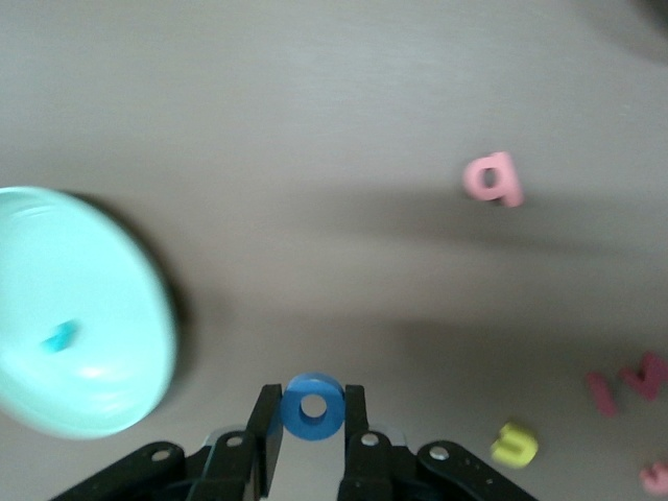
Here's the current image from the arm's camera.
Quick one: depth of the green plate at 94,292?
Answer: 307 millimeters
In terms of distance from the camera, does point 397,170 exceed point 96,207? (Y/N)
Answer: N
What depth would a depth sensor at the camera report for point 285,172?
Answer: 257 millimeters
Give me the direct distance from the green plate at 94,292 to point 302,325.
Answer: 164 millimeters
